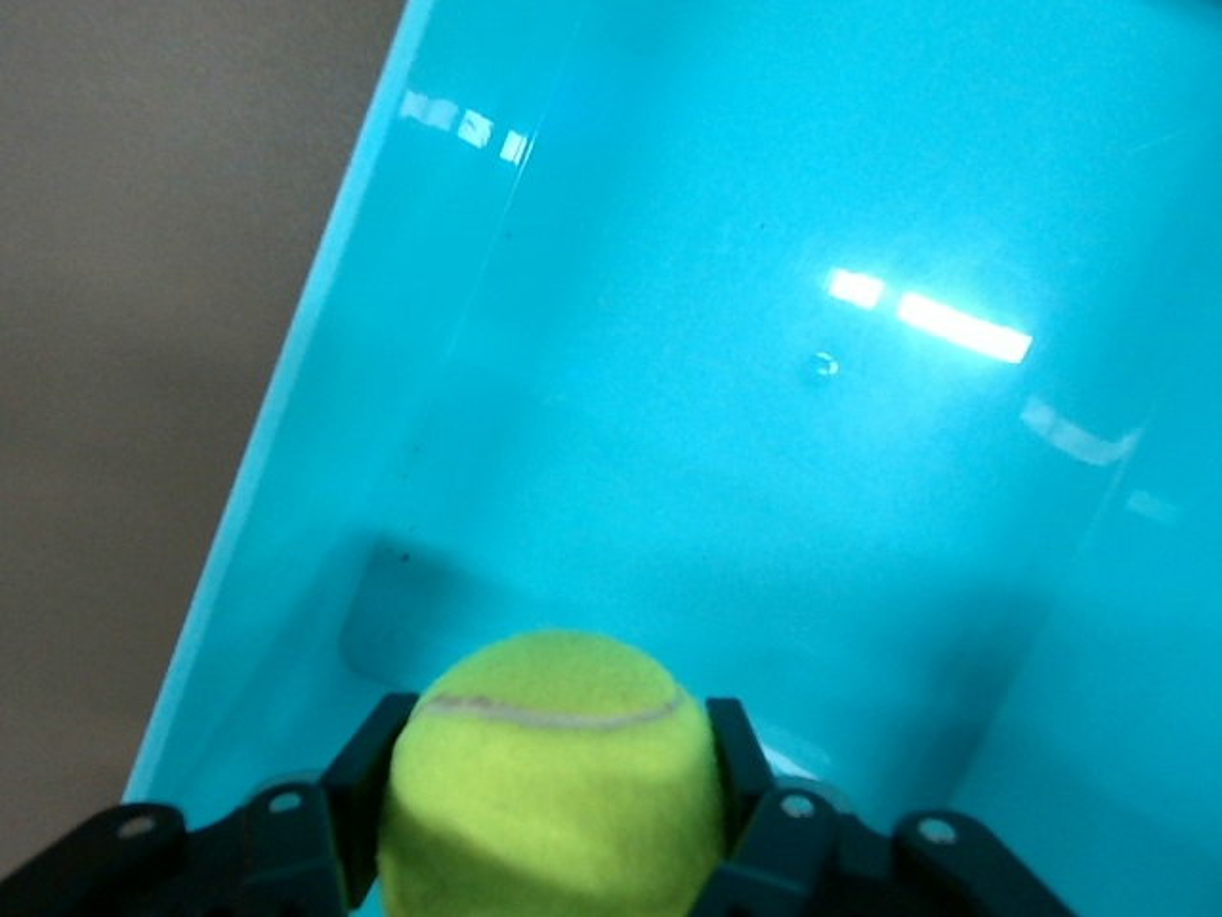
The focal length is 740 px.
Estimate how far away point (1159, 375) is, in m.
0.177
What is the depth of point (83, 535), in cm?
18.0
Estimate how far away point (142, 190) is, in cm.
16.7
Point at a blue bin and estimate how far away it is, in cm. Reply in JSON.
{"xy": [760, 342], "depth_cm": 17.6}
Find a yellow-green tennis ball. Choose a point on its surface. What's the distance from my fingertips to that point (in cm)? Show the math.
Where the fingertips would meet: at (567, 730), depth ≈ 16.4 cm
Yellow-green tennis ball: at (554, 788), depth ≈ 11.7 cm
Forward = object depth - fingertip depth = 11.7 - 16.4 = -4.7 cm
Right of the fingertips ≈ 0.1 cm
Down from the fingertips ≈ -0.8 cm
Total distance = √(forward² + right² + down²) = √((-4.7)² + 0.1² + (-0.8)²) = 4.8 cm
